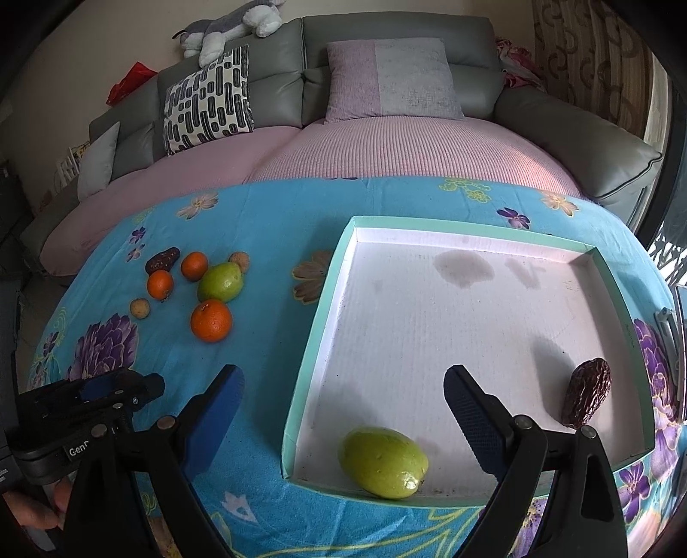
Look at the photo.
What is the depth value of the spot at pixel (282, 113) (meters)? 0.797 m
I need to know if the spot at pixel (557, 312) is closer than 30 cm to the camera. Yes
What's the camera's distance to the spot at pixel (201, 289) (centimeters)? 23.4 cm
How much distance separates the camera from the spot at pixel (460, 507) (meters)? 0.093 m
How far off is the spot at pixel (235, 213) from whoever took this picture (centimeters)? 35.6 cm
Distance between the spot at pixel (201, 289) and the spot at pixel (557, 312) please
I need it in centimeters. 34.5 cm
